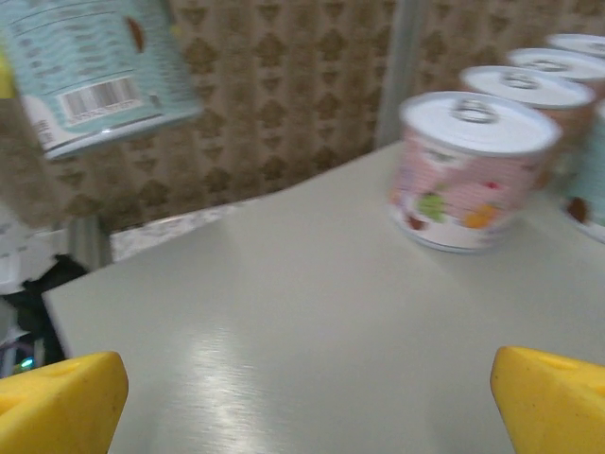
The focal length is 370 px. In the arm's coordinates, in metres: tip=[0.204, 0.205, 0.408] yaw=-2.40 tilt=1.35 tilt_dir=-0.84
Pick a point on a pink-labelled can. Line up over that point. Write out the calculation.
Pink-labelled can: pixel (475, 147)
Spot straight below the gripper: (303, 443)
Offset right in the picture ≈ 0.079 m
Offset up in the picture ≈ 0.104 m
Picture right, in the arm's axes = (cos(yaw), sin(yaw)) = (cos(-2.40), sin(-2.40)) = (-0.737, -0.675)
Picture up, in the arm's axes = (-sin(yaw), cos(yaw)) = (0.675, -0.737)
Move = offset right × picture right + offset up × picture up = 0.079 × (-0.737, -0.675) + 0.104 × (0.675, -0.737) = (0.012, -0.130) m
Goal = tip + move = (0.204, 0.205) + (0.012, -0.130) = (0.216, 0.075) m
Length of the move = √(0.012² + (-0.130)²) = 0.131 m
Lined up already (within 0.02 m)? 0.131 ≥ 0.02, so no
